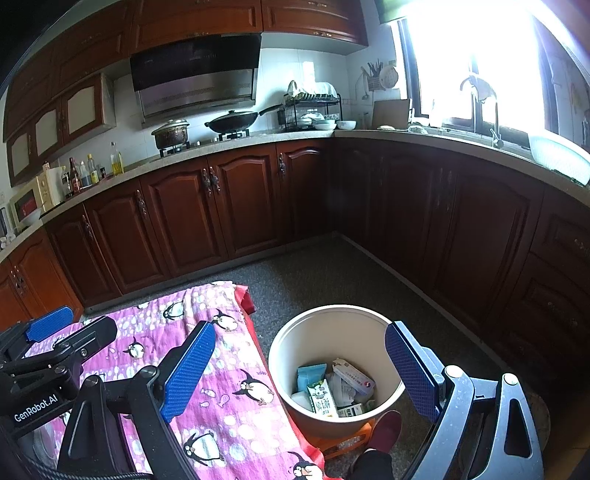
Q1. What's the camera depth reading for the pot at (172,135)? Answer in inches.
A1. 41.6 inches

Q2. Could you check which is nearer to the camera, the cream round bin or the surface at (252,394)?
A2. the surface at (252,394)

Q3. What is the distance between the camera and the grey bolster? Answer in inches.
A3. can't see any grey bolster

Q4. Where in the image can you see the wok?
A4. (232,122)

